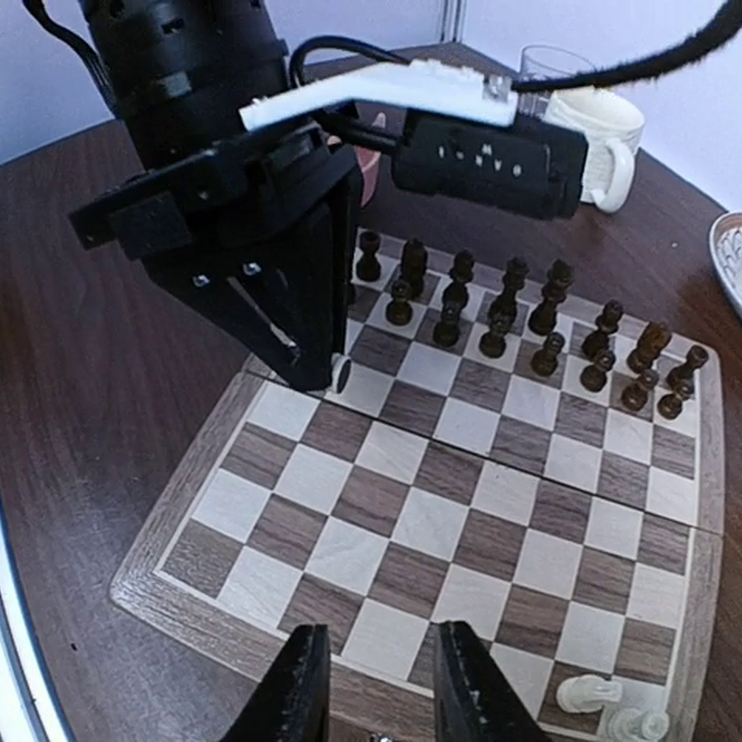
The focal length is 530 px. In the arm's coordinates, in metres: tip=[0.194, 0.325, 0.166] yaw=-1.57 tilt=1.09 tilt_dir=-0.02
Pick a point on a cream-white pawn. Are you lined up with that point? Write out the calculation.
Cream-white pawn: at (585, 694)
Spot straight below the gripper: (367, 689)
Error right in the image ≈ 0.086 m
Error up in the image ≈ -0.011 m
Image right, in the arm's axes = (cos(yaw), sin(yaw)) = (cos(-1.57), sin(-1.57)) = (0.001, -1.000)
Image up, in the arm's axes = (-sin(yaw), cos(yaw)) = (1.000, 0.001)
Move = error right × image right + error up × image up = 0.086 × (0.001, -1.000) + (-0.011) × (1.000, 0.001) = (-0.011, -0.086) m
Target = tip + move = (0.194, 0.325) + (-0.011, -0.086) = (0.183, 0.239) m
Distance to move = √((-0.011)² + (-0.086)²) = 0.087 m
Lined up (within 0.02 m)? 0.087 ≥ 0.02, so no
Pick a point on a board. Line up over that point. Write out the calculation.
Board: at (492, 495)
Spot straight below the gripper: (367, 689)
Error right in the image ≈ 0.061 m
Error up in the image ≈ 0.092 m
Image right, in the arm's axes = (cos(yaw), sin(yaw)) = (cos(-1.57), sin(-1.57)) = (0.001, -1.000)
Image up, in the arm's axes = (-sin(yaw), cos(yaw)) = (1.000, 0.001)
Move = error right × image right + error up × image up = 0.061 × (0.001, -1.000) + 0.092 × (1.000, 0.001) = (0.092, -0.061) m
Target = tip + move = (0.194, 0.325) + (0.092, -0.061) = (0.286, 0.264) m
Distance to move = √(0.092² + (-0.061)²) = 0.110 m
Lined up already (within 0.02 m)? 0.110 ≥ 0.02, so no
